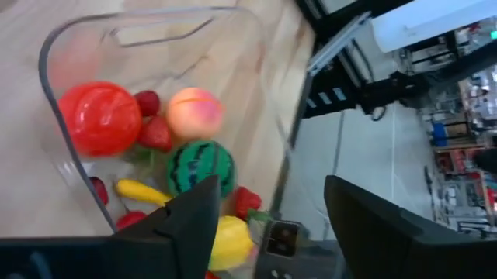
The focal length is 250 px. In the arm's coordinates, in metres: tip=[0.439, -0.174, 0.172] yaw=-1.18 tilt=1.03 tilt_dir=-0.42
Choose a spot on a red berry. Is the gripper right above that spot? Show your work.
Red berry: pixel (97, 182)
Going straight down, the gripper lands at: (117, 200)
Error right in the image ≈ -0.023 m
Error up in the image ≈ 0.010 m
Image right, in the arm's axes = (cos(yaw), sin(yaw)) = (cos(-1.18), sin(-1.18)) = (0.381, -0.925)
Image up, in the arm's axes = (-sin(yaw), cos(yaw)) = (0.925, 0.381)
Move = error right × image right + error up × image up = -0.023 × (0.381, -0.925) + 0.010 × (0.925, 0.381) = (0.000, 0.025) m
Goal = tip + move = (0.439, -0.174) + (0.000, 0.025) = (0.439, -0.149) m
Distance to move = √(0.000² + 0.025²) = 0.025 m
Lined up (within 0.02 m)? 0.025 ≥ 0.02, so no
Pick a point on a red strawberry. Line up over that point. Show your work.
Red strawberry: pixel (154, 136)
Going straight down, the gripper lands at: (117, 200)
Error right in the image ≈ 0.008 m
Error up in the image ≈ 0.049 m
Image right, in the arm's axes = (cos(yaw), sin(yaw)) = (cos(-1.18), sin(-1.18)) = (0.381, -0.925)
Image up, in the arm's axes = (-sin(yaw), cos(yaw)) = (0.925, 0.381)
Move = error right × image right + error up × image up = 0.008 × (0.381, -0.925) + 0.049 × (0.925, 0.381) = (0.048, 0.011) m
Goal = tip + move = (0.439, -0.174) + (0.048, 0.011) = (0.487, -0.163) m
Distance to move = √(0.048² + 0.011²) = 0.049 m
Lined up before moving (within 0.02 m)? 0.049 ≥ 0.02, so no
